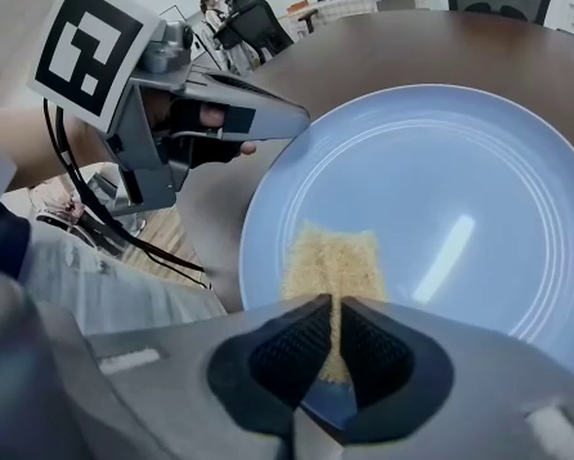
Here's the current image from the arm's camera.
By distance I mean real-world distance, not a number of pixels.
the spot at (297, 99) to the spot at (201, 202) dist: 9in.
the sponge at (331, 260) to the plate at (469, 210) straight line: 4in.
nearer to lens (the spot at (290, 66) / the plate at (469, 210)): The plate at (469, 210).
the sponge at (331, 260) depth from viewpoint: 5in.
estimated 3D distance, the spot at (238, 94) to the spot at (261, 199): 3in.
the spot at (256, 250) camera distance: 6in.
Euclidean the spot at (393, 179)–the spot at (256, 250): 5in.
